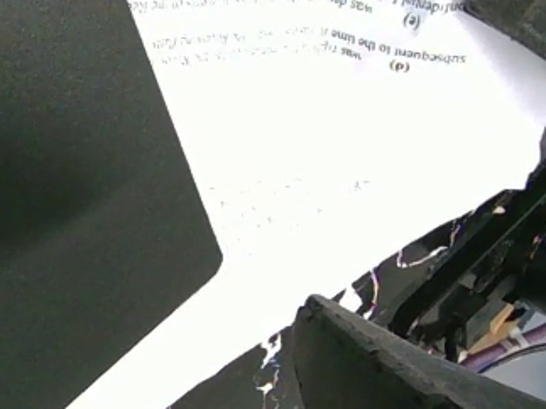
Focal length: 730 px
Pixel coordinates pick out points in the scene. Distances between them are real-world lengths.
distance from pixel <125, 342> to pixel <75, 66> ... 9 centimetres
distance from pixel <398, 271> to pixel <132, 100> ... 18 centimetres
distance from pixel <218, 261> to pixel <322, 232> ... 5 centimetres
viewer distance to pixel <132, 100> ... 16 centimetres
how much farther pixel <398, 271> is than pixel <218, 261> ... 10 centimetres
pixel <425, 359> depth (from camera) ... 11 centimetres
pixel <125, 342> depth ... 20 centimetres
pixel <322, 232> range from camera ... 26 centimetres
